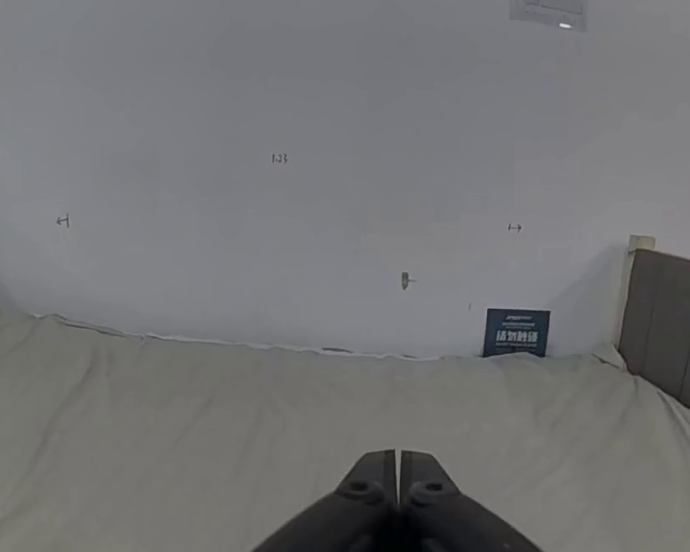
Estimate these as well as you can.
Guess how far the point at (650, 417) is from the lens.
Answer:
Estimated at 72.8 cm.
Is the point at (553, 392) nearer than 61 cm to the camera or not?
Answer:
no
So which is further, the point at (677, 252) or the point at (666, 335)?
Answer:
the point at (677, 252)
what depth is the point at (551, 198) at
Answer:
I'd estimate 114.3 cm.
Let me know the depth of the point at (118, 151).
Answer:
Roughly 118.4 cm.
